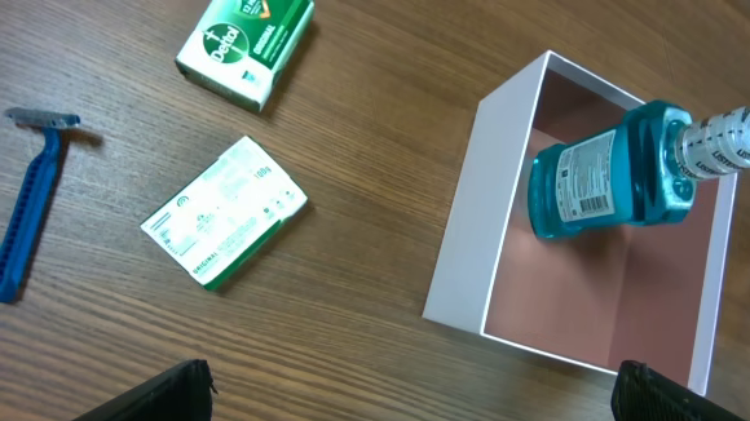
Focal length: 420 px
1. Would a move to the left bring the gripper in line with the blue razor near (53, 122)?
Yes.
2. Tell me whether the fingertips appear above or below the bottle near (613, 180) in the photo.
The fingertips appear below the bottle near (613, 180) in the photo.
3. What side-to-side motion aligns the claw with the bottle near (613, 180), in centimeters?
From here, 13 cm right.
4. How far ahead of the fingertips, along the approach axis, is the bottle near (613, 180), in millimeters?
189 mm more.
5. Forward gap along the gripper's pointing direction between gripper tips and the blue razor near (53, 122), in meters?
About 0.17 m along the axis.
